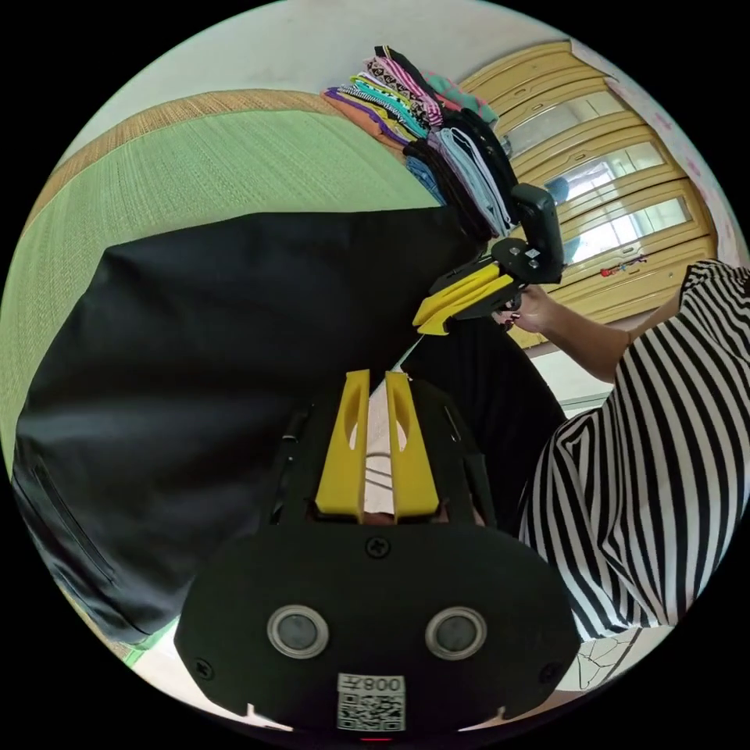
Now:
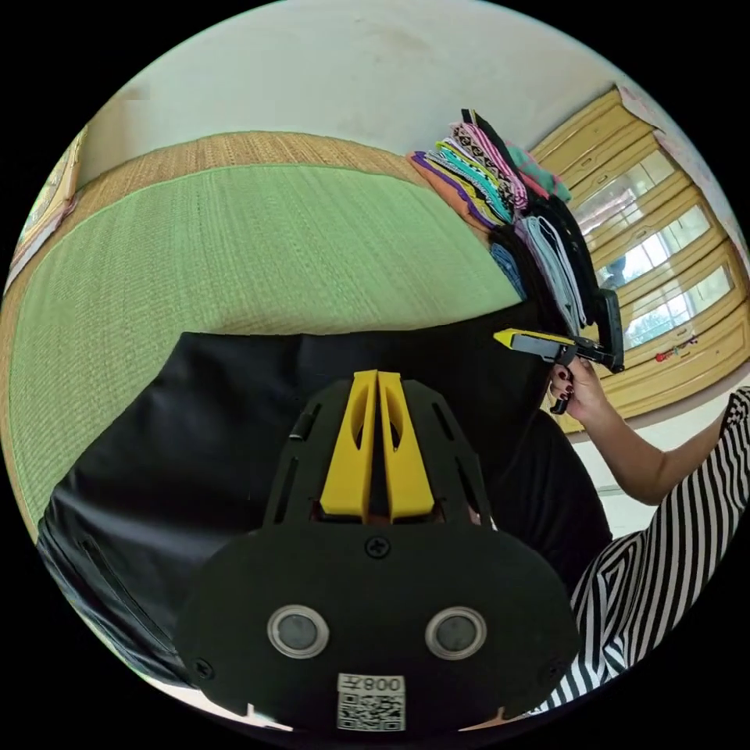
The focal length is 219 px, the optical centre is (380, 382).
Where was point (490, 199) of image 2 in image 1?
[402, 118]
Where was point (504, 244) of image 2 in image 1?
[418, 156]
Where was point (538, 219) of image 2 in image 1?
[451, 130]
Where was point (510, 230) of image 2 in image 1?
[423, 142]
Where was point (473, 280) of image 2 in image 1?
[378, 183]
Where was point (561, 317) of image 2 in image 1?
[483, 218]
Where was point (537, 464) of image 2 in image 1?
[463, 338]
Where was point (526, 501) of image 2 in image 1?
[459, 375]
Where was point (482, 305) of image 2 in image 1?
[388, 202]
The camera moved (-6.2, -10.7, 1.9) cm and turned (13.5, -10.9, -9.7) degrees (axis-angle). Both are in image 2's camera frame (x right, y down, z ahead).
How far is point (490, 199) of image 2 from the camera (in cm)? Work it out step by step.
In image 1: (402, 118)
Lens distortion: too large to triangulate
Depth ~ 48.8 cm
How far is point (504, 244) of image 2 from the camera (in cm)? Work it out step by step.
In image 1: (418, 156)
Lens distortion: too large to triangulate
Depth ~ 52.2 cm
